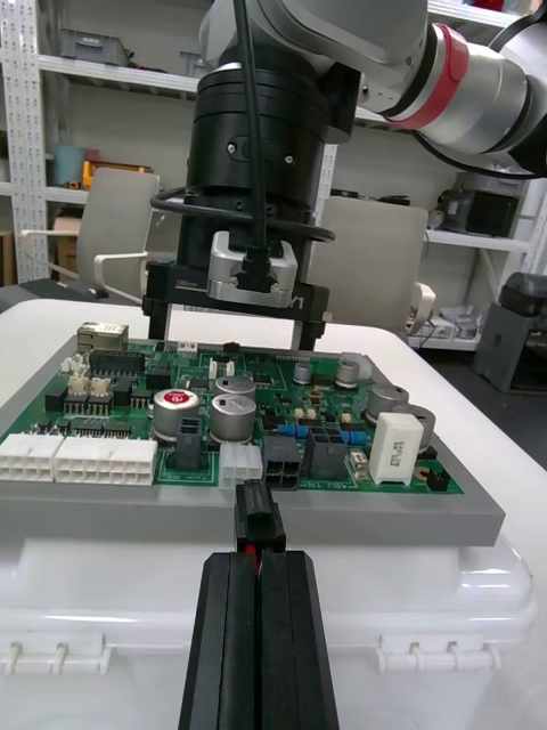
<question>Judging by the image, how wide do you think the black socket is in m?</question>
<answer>0.013</answer>
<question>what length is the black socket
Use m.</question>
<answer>0.020</answer>
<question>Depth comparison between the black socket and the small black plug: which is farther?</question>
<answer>black socket</answer>
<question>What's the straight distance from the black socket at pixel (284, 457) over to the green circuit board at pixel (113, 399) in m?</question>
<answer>0.093</answer>
